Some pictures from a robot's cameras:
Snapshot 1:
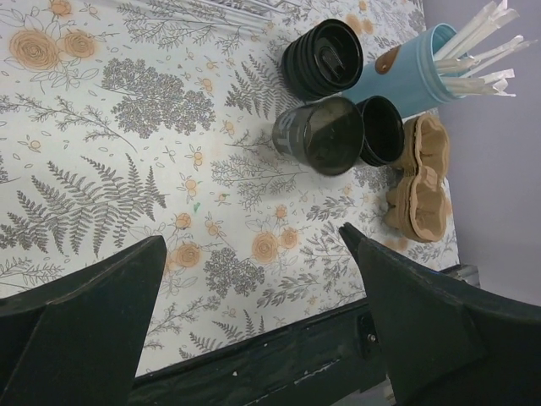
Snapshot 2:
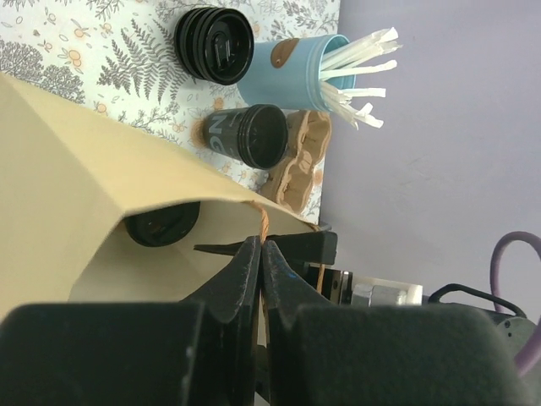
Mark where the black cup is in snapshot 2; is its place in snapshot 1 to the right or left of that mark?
right
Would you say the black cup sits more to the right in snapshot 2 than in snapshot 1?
no
